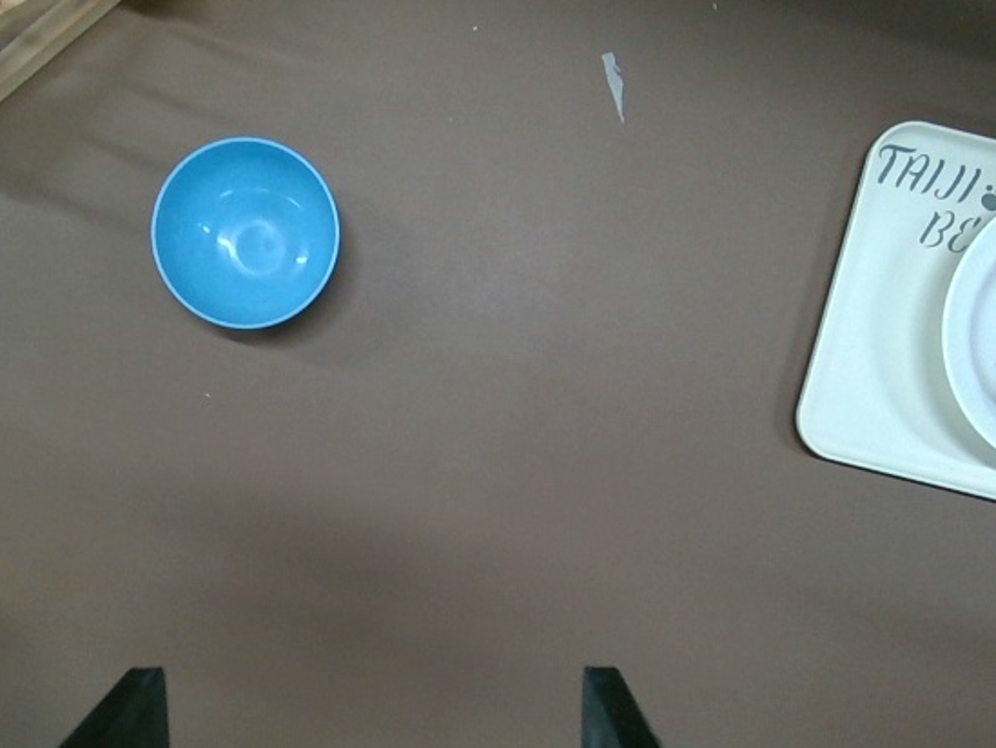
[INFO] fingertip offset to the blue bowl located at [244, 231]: 126 mm to the left, 170 mm up and 388 mm forward
